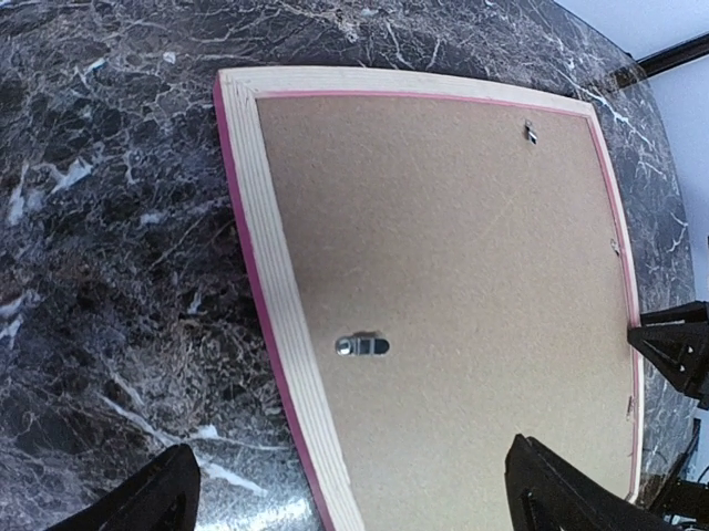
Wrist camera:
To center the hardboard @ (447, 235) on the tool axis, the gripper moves 50 mm right and 23 mm up.
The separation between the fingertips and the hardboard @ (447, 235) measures 135 mm.
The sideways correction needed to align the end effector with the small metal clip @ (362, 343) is 5 mm right.
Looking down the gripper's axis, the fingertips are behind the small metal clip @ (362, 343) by 77 mm.
